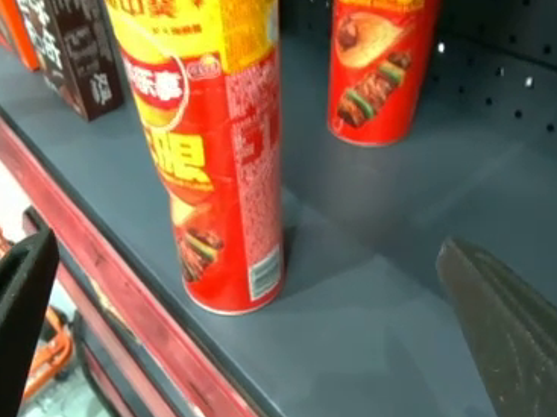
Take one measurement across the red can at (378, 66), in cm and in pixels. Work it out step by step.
Real span: about 6.8 cm
Edge pixels: (332, 65), (426, 69)
Apparent span = sqrt((426 - 332)^2 + (69 - 65)^2) = 94 px
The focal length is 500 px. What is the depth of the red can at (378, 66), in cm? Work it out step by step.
Depth = focal length * real span / apparent span = 500 * 6.8 / 94 = 36.2 cm
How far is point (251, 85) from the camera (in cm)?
20.7
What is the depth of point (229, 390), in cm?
28.5
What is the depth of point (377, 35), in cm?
34.9
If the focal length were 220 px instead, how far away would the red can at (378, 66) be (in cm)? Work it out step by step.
Depth = focal length * real span / apparent span = 220 * 6.8 / 94 = 15.9 cm
